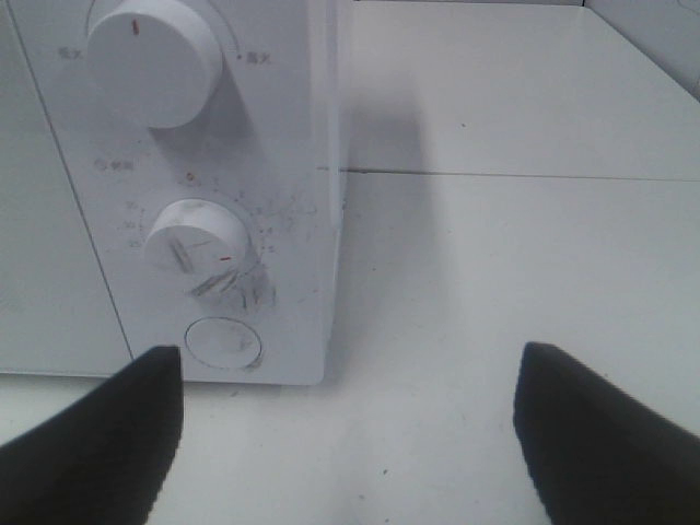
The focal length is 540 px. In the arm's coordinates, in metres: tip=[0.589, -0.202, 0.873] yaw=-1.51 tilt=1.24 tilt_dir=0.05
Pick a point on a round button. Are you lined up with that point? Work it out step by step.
Round button: pixel (224, 342)
Where the gripper would land, going straight down: below the image
Error right in the image ≈ -0.051 m
Error up in the image ≈ 0.094 m
Image right, in the arm's axes = (cos(yaw), sin(yaw)) = (cos(-1.51), sin(-1.51)) = (0.061, -0.998)
Image up, in the arm's axes = (-sin(yaw), cos(yaw)) = (0.998, 0.061)
Move = error right * image right + error up * image up = -0.051 * (0.061, -0.998) + 0.094 * (0.998, 0.061) = (0.091, 0.057) m
Goal = tip + move = (0.589, -0.202) + (0.091, 0.057) = (0.680, -0.145) m
Length of the move = sqrt(0.091^2 + 0.057^2) = 0.107 m
Lined up (within 0.02 m)? 0.107 >= 0.02, so no
